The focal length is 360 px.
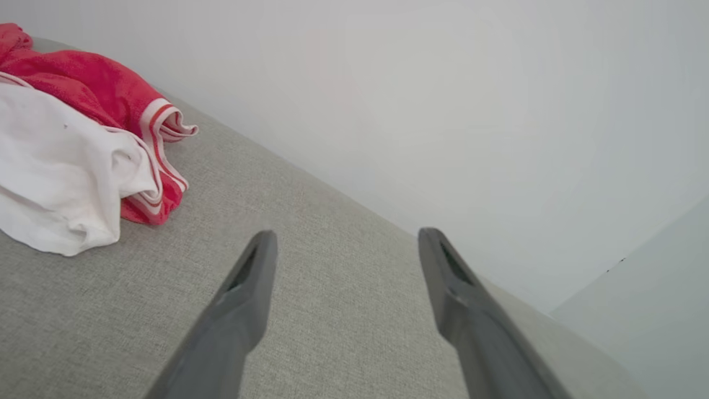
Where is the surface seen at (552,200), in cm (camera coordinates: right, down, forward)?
(36.8, 0.3, 66.0)

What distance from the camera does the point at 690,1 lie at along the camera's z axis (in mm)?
489

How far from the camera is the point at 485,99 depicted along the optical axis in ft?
1.843

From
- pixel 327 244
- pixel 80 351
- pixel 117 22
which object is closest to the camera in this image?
pixel 80 351

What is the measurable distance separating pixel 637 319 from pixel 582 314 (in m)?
0.152

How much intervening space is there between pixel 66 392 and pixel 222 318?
155 millimetres

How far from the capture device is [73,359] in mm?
173

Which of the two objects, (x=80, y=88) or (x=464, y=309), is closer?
(x=464, y=309)

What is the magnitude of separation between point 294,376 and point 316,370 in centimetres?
1.7

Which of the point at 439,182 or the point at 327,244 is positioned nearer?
the point at 327,244

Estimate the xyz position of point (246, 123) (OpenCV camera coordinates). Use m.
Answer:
(-0.177, -0.124, 0.578)

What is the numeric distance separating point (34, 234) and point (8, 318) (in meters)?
0.049

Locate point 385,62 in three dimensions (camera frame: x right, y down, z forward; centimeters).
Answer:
(4.7, -20.7, 53.2)

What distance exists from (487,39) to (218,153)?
0.414 m

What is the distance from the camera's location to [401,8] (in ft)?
1.624

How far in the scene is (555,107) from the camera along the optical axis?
57.1 cm

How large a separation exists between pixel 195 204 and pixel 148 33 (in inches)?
14.77

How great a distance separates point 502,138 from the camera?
0.597m

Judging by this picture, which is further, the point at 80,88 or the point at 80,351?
the point at 80,88

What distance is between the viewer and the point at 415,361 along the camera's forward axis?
11.59 inches

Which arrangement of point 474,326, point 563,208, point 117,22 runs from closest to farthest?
point 474,326 → point 117,22 → point 563,208

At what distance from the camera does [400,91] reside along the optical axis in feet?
1.822

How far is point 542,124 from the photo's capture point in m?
0.585
